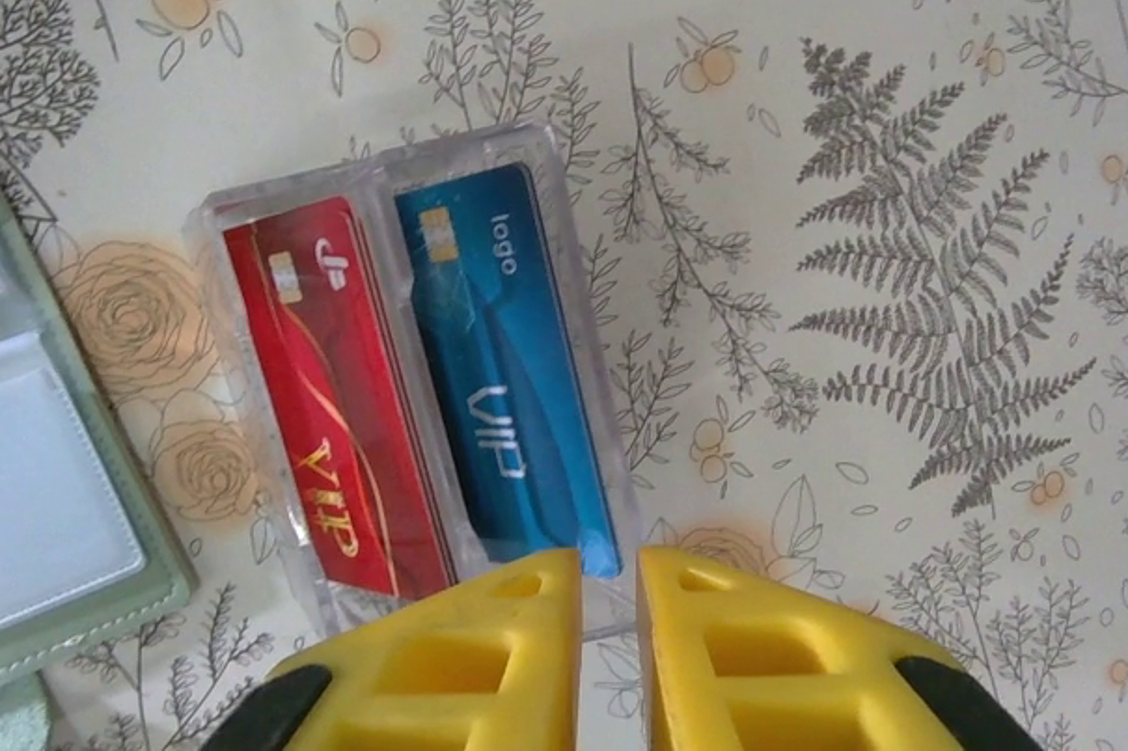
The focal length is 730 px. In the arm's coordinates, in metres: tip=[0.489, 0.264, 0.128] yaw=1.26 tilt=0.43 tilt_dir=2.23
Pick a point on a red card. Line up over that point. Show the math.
Red card: pixel (336, 397)
Going straight down, the gripper lands at: (542, 464)
Offset right in the picture ≈ -0.040 m
Offset up in the picture ≈ 0.010 m
Picture right, in the arm's axes = (cos(yaw), sin(yaw)) = (cos(1.26), sin(1.26)) = (0.306, 0.952)
Picture up, in the arm's axes = (-sin(yaw), cos(yaw)) = (-0.952, 0.306)
Move = offset right × picture right + offset up × picture up = -0.040 × (0.306, 0.952) + 0.010 × (-0.952, 0.306) = (-0.022, -0.035) m
Goal = tip + move = (0.489, 0.264) + (-0.022, -0.035) = (0.467, 0.229) m
Distance to move = √((-0.022)² + (-0.035)²) = 0.041 m
Lined up before the move (within 0.02 m)? 0.041 ≥ 0.02, so no
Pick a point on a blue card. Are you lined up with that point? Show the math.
Blue card: pixel (504, 379)
Going straight down, the gripper lands at: (542, 464)
Offset right in the picture ≈ -0.006 m
Offset up in the picture ≈ 0.017 m
Picture right, in the arm's axes = (cos(yaw), sin(yaw)) = (cos(1.26), sin(1.26)) = (0.306, 0.952)
Picture up, in the arm's axes = (-sin(yaw), cos(yaw)) = (-0.952, 0.306)
Move = offset right × picture right + offset up × picture up = -0.006 × (0.306, 0.952) + 0.017 × (-0.952, 0.306) = (-0.018, -0.001) m
Goal = tip + move = (0.489, 0.264) + (-0.018, -0.001) = (0.471, 0.263) m
Distance to move = √((-0.018)² + (-0.001)²) = 0.018 m
Lined up (within 0.02 m)? 0.018 < 0.02, so yes
